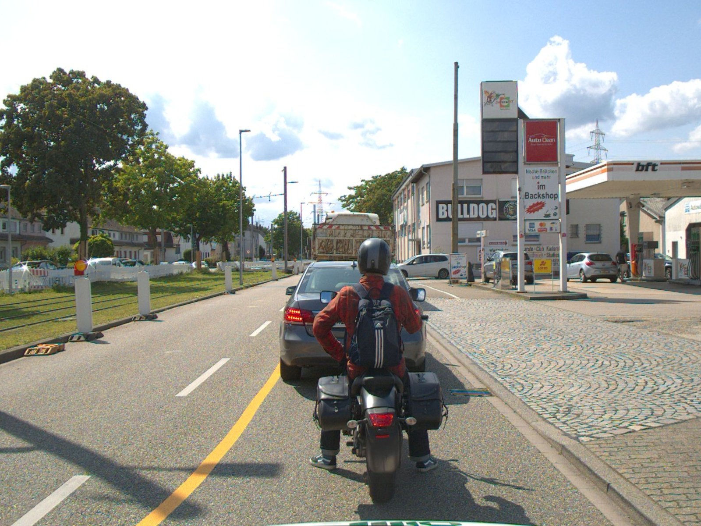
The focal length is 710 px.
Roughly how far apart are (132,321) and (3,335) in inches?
136

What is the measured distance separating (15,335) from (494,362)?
34.2ft

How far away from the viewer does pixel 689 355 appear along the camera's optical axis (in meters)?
9.99

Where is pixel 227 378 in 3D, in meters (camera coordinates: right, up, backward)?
(-1.59, -1.42, -9.17)

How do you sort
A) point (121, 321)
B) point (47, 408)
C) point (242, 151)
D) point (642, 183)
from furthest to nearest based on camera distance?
point (242, 151) → point (642, 183) → point (121, 321) → point (47, 408)

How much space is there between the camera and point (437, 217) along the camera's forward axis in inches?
1951

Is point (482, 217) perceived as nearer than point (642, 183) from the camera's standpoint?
No

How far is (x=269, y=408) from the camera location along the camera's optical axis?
24.8ft

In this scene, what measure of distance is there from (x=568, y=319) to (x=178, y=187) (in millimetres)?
47351

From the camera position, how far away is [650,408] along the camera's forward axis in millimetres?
6903

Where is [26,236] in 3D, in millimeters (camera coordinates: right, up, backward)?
(-33705, 2645, -74384)

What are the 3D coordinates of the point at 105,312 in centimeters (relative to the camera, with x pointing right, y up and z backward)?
(-728, -140, -2127)

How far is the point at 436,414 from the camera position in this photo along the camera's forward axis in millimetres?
4281

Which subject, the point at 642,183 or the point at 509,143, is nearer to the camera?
the point at 509,143

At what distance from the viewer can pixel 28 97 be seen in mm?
39396

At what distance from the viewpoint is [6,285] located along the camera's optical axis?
3116 cm

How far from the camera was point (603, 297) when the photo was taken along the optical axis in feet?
76.7

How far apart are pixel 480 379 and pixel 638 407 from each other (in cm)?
248

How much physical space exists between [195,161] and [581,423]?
196ft

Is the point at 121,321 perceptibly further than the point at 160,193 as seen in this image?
No

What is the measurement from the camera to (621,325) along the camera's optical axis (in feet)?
47.0

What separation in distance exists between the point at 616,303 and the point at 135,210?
1632 inches

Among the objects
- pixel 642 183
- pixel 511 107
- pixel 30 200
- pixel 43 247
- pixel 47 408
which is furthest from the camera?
pixel 43 247
